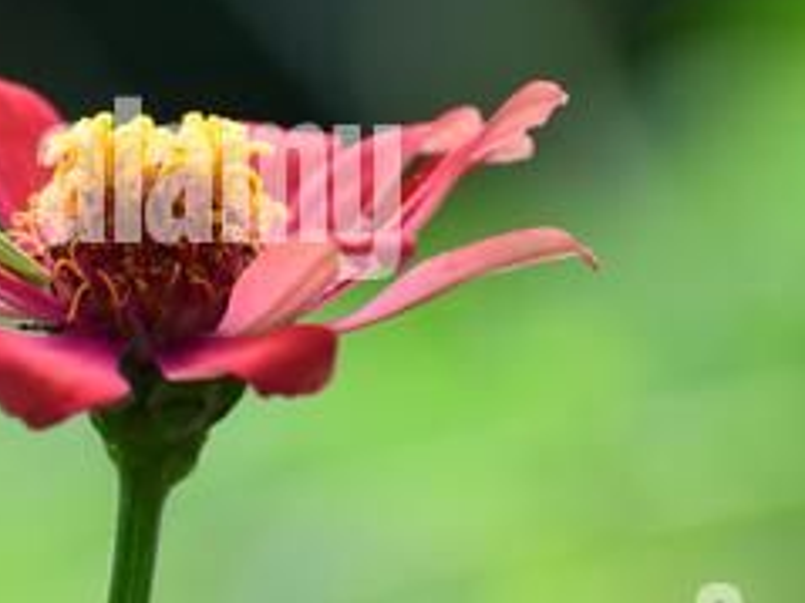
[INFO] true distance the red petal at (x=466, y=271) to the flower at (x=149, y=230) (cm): 3
